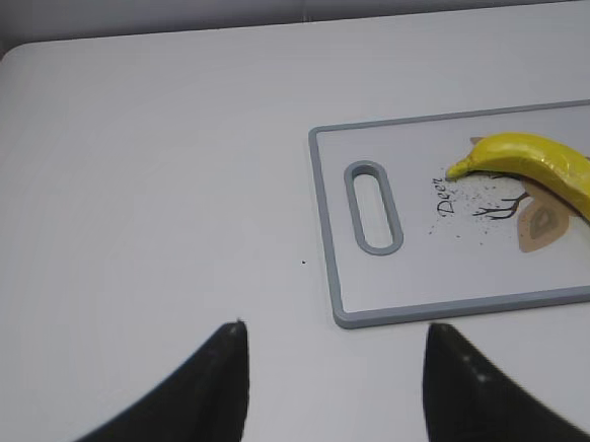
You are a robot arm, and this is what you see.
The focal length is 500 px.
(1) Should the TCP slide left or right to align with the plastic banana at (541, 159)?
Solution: right
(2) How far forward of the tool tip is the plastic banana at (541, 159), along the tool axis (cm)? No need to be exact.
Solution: 33 cm
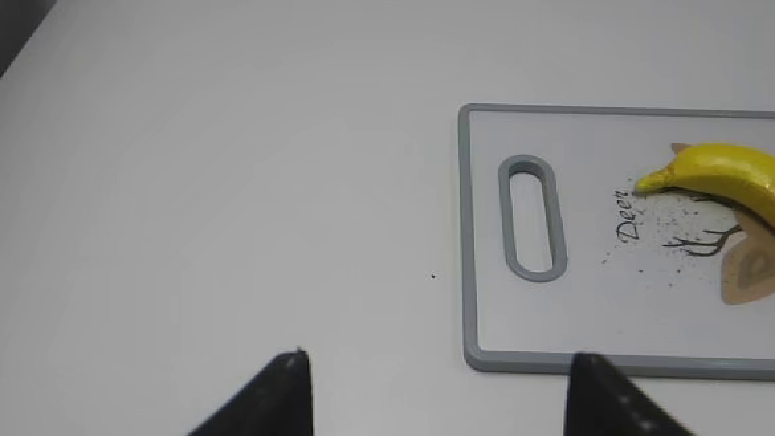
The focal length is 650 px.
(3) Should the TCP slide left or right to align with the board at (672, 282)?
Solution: right
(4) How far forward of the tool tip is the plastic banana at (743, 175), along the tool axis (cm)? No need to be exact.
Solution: 32 cm
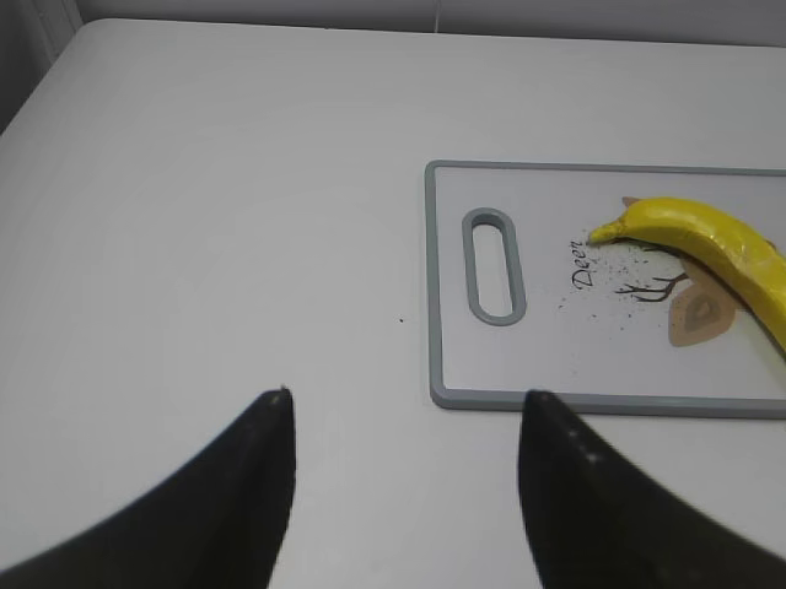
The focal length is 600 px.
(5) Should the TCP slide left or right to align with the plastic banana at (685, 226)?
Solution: right
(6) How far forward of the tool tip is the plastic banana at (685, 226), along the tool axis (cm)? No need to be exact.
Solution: 32 cm
